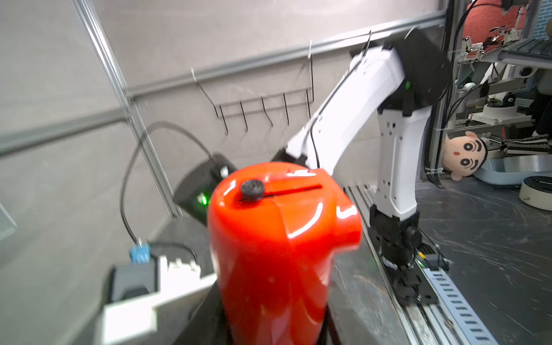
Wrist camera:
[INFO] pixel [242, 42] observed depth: 60.5 centimetres.
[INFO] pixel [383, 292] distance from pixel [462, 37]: 63.8 centimetres.
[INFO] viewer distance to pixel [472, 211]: 54.1 centimetres.
